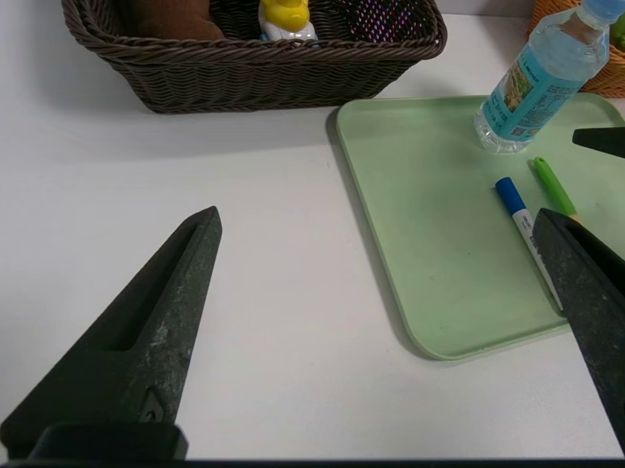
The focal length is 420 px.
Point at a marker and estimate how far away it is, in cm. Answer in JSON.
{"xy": [508, 192], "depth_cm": 41.3}
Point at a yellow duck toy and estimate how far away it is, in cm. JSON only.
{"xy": [282, 20], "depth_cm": 39.3}
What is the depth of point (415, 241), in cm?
37.7
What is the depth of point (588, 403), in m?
0.34
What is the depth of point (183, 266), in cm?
9.7
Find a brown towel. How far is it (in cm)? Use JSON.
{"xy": [157, 26], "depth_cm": 33.9}
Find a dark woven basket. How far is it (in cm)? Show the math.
Position in the image: (236, 73)
Edge pixels: (99, 56), (435, 56)
Apparent size = 435 − 99 = 336 px
Physical size ≈ 25.9 cm
Depth = focal length × physical size ÷ apparent size = 420 × 25.9 ÷ 336 = 32.4 cm
